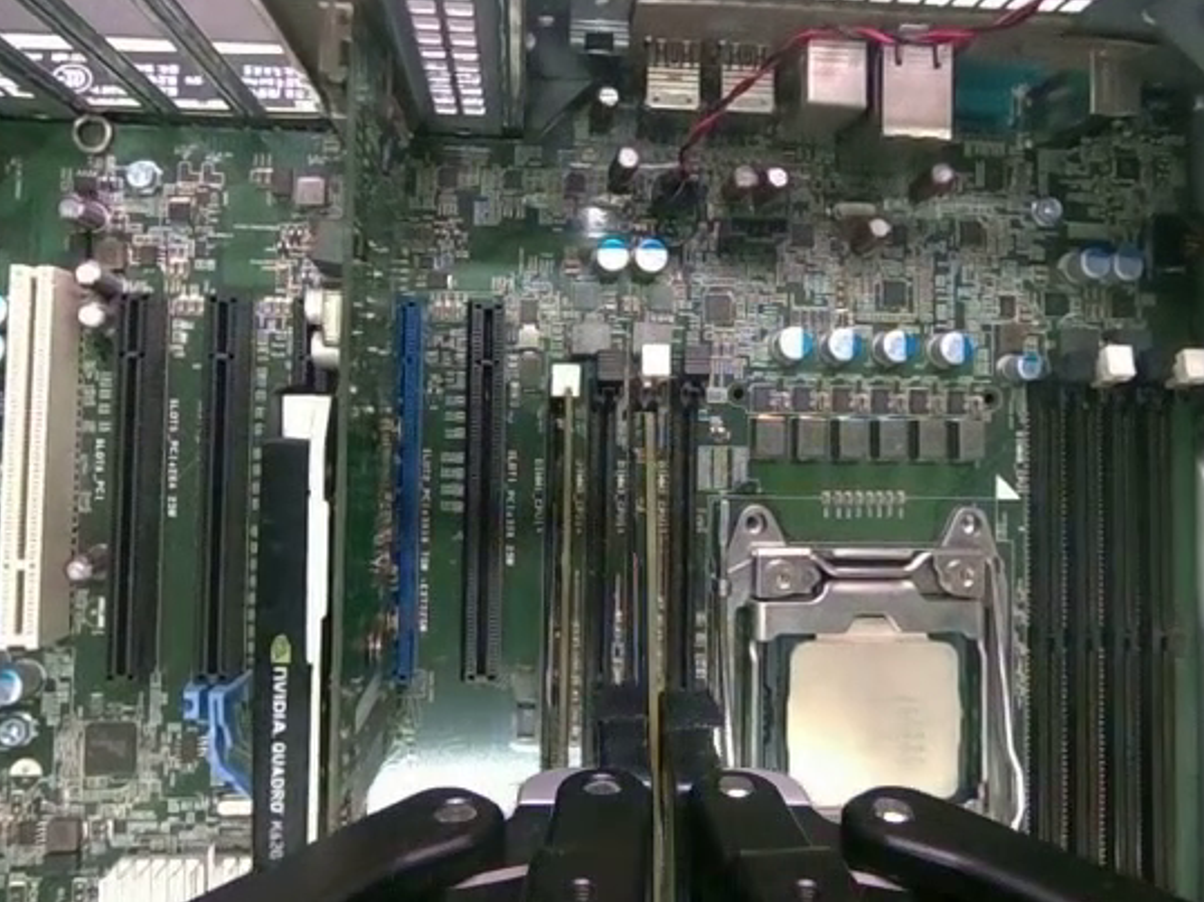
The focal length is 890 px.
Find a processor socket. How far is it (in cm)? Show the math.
Location: (878, 699)
Endpoints: (721, 661), (1010, 664)
Apparent size = sqrt((1010 - 721)**2 + (664 - 661)**2) = 289 px
Physical size ~ 7.3 cm
Distance from the camera = focal length * physical size / apparent size = 890 * 7.3 / 289 = 22.5 cm
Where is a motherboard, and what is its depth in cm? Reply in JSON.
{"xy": [218, 240], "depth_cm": 21.5}
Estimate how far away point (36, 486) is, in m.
0.20
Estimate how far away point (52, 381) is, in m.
0.20
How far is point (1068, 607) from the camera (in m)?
0.23
